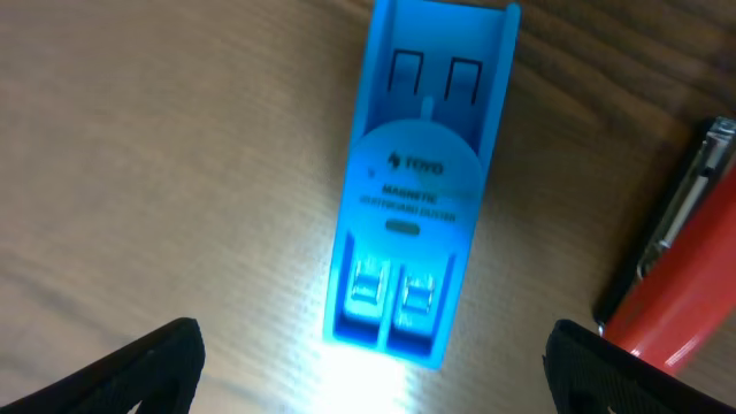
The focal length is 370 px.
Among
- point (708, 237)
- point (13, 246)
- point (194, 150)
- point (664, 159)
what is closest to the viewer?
point (708, 237)

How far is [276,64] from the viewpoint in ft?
0.540

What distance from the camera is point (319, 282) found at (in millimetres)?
179

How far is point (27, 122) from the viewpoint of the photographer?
0.189 m

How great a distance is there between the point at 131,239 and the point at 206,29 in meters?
0.111

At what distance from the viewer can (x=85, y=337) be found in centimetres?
20.6

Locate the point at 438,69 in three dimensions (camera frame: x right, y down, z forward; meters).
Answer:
(0.026, -0.054, 0.146)

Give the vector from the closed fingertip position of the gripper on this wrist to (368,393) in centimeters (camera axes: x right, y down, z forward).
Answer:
(0.0, 5.9, 8.9)

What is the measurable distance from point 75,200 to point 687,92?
283 mm

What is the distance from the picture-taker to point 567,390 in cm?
8.5

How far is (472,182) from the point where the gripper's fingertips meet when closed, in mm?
69

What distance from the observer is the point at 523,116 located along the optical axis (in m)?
0.153

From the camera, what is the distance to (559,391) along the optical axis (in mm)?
89

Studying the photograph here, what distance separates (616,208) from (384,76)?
0.360 feet

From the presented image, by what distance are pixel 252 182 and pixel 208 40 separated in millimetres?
66

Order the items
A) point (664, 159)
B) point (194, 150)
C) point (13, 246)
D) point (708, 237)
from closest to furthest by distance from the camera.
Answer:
point (708, 237) → point (664, 159) → point (194, 150) → point (13, 246)

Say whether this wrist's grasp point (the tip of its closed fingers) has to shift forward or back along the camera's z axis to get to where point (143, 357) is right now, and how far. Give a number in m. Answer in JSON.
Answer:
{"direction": "back", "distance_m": 0.023}

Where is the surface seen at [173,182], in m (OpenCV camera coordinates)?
(-0.097, -0.012, 0.182)

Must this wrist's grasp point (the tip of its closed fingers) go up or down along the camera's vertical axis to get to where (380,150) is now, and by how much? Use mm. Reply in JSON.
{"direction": "up", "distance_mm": 55}

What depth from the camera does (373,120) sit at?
14.5 cm

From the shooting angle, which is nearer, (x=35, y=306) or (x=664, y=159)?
(x=664, y=159)

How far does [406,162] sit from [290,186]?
0.205ft

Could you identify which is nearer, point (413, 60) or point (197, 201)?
point (413, 60)

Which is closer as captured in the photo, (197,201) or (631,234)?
(631,234)

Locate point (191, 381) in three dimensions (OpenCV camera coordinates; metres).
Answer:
(-0.045, 0.043, 0.092)

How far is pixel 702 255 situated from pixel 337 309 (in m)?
0.131

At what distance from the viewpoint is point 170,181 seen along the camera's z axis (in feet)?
0.596
